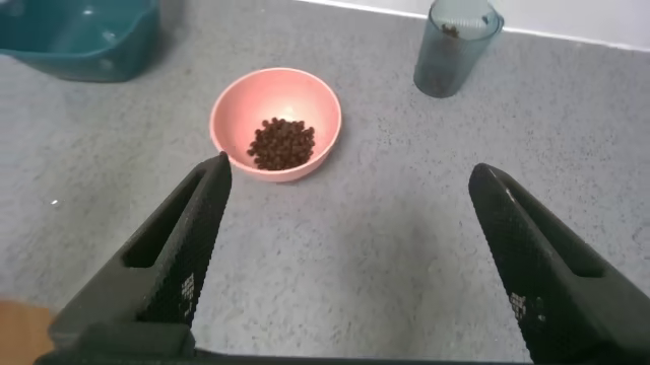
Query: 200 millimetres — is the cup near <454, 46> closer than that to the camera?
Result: no
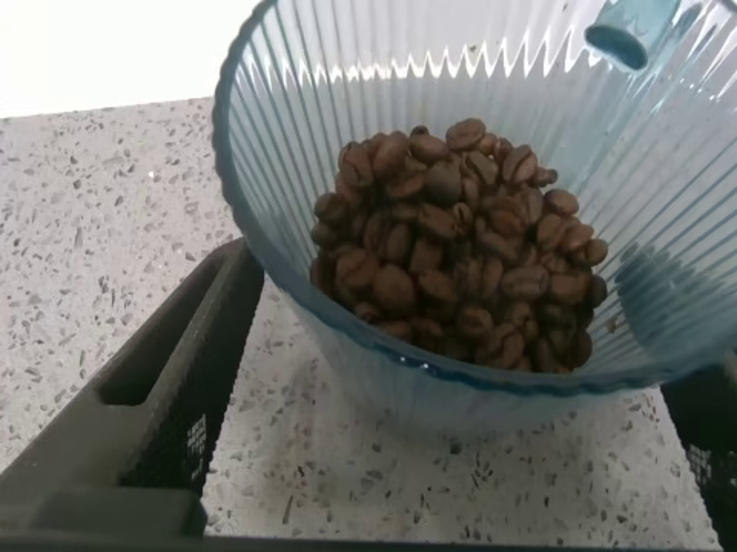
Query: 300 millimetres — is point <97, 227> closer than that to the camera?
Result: yes
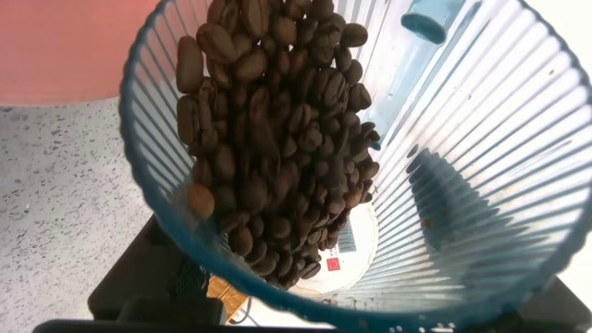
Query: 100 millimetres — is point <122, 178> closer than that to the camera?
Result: no
